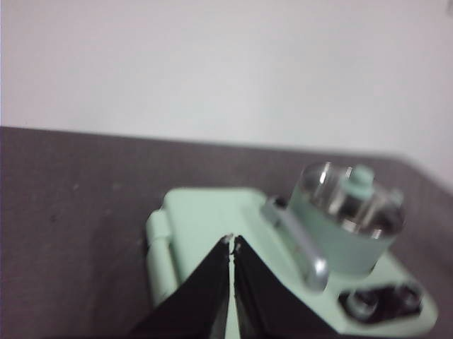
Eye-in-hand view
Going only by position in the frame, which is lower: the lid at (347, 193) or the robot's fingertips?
The robot's fingertips
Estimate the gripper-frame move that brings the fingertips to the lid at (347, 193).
16.2 cm right / 12.1 cm down / 31.1 cm forward
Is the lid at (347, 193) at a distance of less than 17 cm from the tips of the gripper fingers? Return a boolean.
False
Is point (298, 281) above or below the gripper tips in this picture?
Below
